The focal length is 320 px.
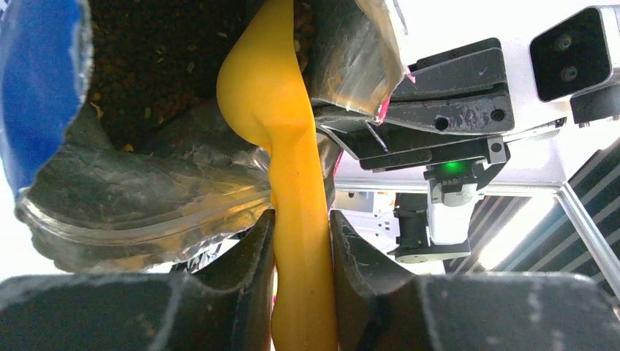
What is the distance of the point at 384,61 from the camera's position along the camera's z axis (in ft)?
0.417

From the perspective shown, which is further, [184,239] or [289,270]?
[184,239]

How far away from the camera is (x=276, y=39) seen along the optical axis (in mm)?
151

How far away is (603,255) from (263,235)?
991 mm

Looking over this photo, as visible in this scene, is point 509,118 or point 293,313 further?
point 509,118

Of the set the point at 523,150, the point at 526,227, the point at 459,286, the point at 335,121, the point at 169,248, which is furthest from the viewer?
the point at 526,227

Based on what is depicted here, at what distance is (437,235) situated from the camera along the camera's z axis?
1.598 feet

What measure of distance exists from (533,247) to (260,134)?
296.4 centimetres

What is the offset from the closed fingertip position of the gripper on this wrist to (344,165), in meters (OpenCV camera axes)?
(0.092, -0.047, 0.715)

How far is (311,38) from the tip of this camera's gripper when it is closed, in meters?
0.087

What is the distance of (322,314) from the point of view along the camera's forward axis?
0.102 metres

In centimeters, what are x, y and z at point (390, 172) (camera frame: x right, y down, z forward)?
(21.7, -1.1, 87.6)

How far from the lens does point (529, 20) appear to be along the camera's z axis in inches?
22.48

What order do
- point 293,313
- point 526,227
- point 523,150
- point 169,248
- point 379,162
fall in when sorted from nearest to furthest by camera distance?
point 293,313
point 169,248
point 379,162
point 523,150
point 526,227

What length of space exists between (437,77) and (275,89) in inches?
3.97

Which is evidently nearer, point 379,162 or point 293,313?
point 293,313

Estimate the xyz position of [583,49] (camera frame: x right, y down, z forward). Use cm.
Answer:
(14.8, -6.9, 17.0)

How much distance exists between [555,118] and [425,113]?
0.309 feet

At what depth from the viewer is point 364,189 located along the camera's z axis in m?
0.899

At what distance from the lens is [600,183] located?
192.8cm

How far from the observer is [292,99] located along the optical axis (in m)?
0.144

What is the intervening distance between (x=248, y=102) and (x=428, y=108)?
0.104 m

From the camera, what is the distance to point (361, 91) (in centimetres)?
13.5

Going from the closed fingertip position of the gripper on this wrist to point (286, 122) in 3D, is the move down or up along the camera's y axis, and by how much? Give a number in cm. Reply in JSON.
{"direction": "up", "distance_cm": 4.2}

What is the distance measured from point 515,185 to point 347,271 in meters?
0.995

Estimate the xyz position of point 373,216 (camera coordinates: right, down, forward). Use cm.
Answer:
(11.1, 7.1, 56.3)

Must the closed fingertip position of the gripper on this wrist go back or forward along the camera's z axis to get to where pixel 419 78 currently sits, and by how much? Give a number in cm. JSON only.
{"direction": "forward", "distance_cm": 3.4}
